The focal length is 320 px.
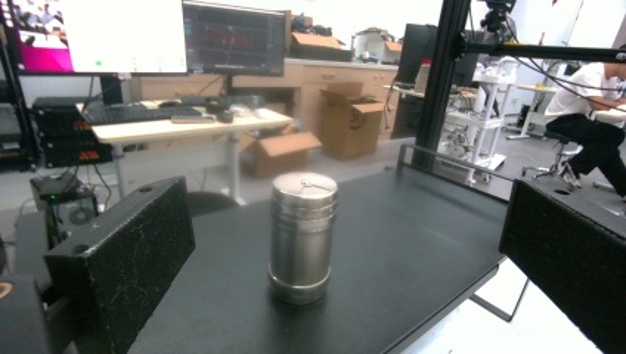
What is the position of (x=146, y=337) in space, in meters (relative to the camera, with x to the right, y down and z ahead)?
(-0.093, 0.089, 0.178)

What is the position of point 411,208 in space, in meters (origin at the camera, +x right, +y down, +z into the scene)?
(0.108, 0.034, 0.357)

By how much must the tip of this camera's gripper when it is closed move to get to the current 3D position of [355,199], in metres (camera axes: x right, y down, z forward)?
(0.038, 0.018, 0.253)

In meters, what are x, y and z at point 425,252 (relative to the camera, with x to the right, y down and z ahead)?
(0.097, 0.065, 0.277)

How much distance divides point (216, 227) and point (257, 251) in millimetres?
52

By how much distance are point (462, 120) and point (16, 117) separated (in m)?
3.128

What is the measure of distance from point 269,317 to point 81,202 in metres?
1.417

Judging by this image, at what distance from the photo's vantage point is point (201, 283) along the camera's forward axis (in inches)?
8.65

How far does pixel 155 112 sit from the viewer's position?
133.7 cm

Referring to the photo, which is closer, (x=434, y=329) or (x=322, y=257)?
(x=322, y=257)

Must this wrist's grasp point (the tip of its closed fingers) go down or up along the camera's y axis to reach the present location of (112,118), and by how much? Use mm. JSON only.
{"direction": "up", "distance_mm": 232}

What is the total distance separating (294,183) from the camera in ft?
0.635

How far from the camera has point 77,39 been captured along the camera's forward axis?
120.2 centimetres

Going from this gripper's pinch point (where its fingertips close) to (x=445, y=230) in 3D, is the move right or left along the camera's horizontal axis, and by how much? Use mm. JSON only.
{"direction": "right", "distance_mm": 120}

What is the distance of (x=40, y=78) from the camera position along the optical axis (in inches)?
90.14

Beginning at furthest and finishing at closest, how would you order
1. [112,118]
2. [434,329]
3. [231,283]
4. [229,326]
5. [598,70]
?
[598,70], [112,118], [434,329], [231,283], [229,326]

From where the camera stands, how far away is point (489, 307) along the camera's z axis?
0.426 meters

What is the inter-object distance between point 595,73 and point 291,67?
7.894 ft

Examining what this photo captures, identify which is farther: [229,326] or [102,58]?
[102,58]

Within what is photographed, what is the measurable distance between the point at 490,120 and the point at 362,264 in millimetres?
2624

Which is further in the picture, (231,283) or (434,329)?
(434,329)

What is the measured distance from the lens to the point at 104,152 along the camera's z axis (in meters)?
2.391

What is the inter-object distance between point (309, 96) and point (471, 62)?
1.309 metres

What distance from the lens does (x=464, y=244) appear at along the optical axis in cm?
29.6

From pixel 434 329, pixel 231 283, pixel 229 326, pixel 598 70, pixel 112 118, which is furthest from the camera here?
pixel 598 70

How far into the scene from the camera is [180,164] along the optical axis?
5.453 feet

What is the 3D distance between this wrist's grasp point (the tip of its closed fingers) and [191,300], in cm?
14.6
